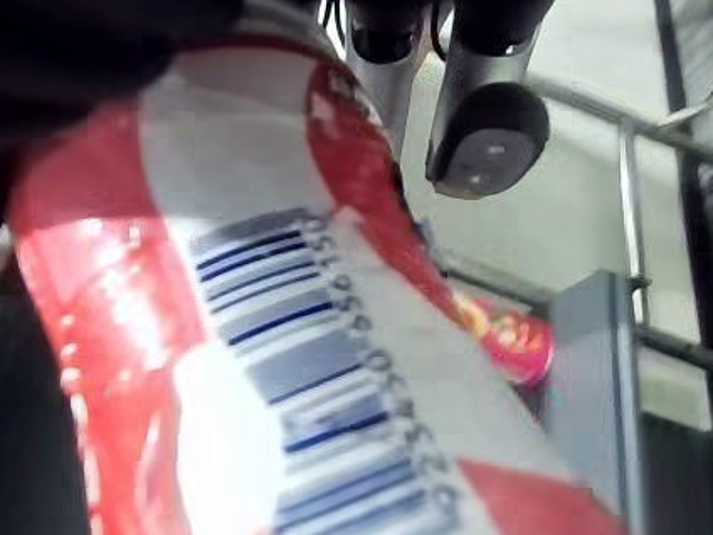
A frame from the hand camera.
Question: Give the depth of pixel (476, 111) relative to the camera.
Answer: 10.0 centimetres.

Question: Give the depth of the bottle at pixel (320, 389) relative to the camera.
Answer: 5.7 centimetres.

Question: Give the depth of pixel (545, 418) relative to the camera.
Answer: 39.3 centimetres.

